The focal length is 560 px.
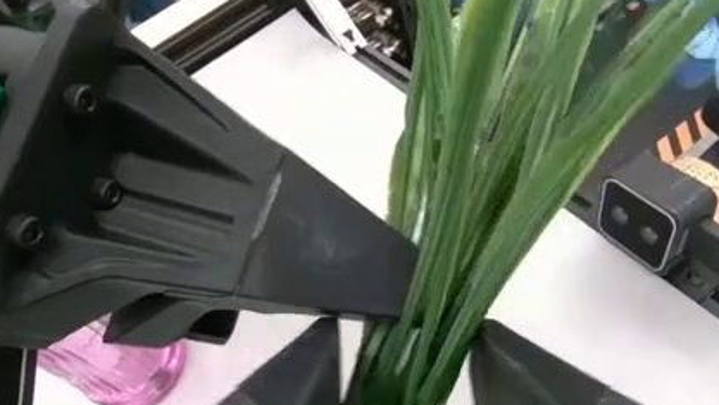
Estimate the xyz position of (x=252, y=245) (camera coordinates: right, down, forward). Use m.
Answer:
(-0.020, 0.008, 0.104)

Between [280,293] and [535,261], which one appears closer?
[280,293]

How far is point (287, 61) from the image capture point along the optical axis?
532mm

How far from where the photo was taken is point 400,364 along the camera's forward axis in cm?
10.5

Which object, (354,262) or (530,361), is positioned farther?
(354,262)

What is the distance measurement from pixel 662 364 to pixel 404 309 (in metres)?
0.22

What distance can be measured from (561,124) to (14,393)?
13.3cm

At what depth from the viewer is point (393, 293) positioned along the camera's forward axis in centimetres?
10.5

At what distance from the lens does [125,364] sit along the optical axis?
0.31 metres

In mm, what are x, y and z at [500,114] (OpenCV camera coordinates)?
(24, -15, 97)

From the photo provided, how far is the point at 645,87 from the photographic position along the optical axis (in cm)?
9.7

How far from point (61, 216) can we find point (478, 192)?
0.07 m

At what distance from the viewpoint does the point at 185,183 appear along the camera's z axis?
0.353 feet

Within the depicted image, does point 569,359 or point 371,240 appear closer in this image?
point 371,240

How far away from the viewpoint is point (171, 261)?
102mm

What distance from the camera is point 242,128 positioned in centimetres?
10.8

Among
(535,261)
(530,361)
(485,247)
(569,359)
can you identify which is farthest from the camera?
(535,261)

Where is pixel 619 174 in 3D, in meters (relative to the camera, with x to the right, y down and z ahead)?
(0.129, -0.013, 0.279)

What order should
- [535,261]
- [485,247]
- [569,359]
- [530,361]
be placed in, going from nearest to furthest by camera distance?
1. [530,361]
2. [485,247]
3. [569,359]
4. [535,261]

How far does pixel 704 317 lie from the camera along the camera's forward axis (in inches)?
10.62

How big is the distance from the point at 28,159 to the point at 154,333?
0.180 ft

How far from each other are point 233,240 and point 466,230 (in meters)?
0.04
